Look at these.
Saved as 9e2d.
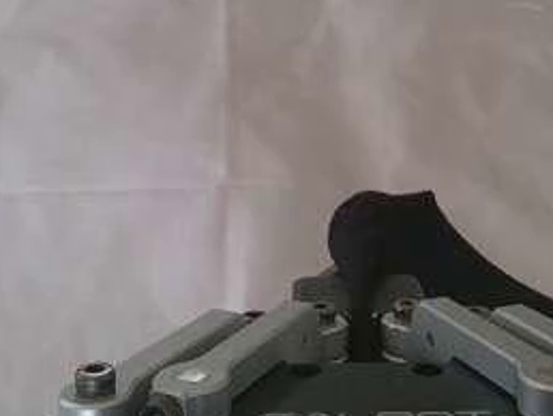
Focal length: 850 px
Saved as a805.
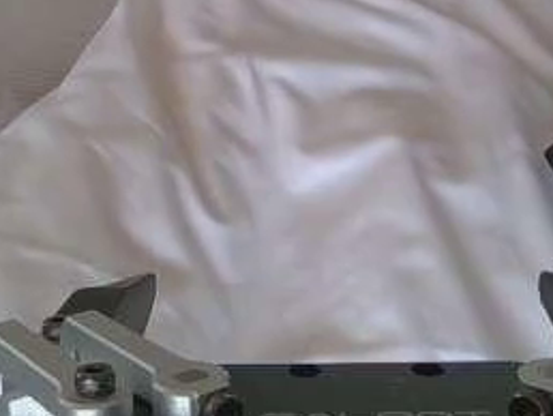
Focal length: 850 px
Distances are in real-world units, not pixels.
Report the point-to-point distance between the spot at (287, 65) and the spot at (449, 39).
120 millimetres
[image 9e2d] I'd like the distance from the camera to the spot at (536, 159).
600 millimetres
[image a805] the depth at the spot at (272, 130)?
472 millimetres
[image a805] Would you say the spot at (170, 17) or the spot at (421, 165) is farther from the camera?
The spot at (170, 17)
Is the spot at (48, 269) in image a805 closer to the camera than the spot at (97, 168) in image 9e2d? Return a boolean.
True
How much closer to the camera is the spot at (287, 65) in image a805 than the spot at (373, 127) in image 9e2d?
91 millimetres
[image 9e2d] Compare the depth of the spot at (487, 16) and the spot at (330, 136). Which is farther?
The spot at (487, 16)
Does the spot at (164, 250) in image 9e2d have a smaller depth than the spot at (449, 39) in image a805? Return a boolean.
True
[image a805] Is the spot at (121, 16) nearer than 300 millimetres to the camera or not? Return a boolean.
False
